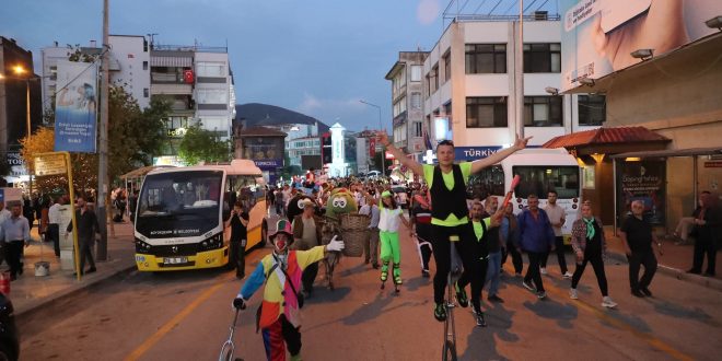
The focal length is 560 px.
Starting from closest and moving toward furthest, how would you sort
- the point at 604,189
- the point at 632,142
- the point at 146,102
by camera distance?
the point at 632,142, the point at 604,189, the point at 146,102

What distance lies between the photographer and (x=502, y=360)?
6.16 m

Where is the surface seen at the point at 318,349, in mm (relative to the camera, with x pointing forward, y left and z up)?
(6711, 509, -2042)

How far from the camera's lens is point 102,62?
15500mm

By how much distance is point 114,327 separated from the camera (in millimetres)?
8438

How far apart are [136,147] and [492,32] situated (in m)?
23.7

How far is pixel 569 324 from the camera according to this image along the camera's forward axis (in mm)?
7770

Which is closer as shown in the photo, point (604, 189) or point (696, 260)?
point (696, 260)

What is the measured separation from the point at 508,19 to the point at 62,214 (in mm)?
31594

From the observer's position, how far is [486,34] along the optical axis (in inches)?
1463

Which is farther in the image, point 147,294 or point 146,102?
point 146,102

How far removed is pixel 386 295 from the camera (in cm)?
979

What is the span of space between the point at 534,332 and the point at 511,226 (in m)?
3.37

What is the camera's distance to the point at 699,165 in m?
16.2

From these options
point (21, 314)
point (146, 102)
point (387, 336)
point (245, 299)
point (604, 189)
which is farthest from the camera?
point (146, 102)

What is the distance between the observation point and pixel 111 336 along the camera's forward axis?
7.91m

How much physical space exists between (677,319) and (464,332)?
3.27m

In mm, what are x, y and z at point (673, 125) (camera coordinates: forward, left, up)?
(17250, -9701, 1716)

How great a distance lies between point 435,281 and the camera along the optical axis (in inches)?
235

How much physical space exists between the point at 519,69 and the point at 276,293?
66.3 feet

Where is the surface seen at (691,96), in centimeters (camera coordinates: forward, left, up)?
(1630, -971, 246)

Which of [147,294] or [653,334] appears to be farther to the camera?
[147,294]

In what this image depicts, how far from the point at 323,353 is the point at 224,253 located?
22.9 feet
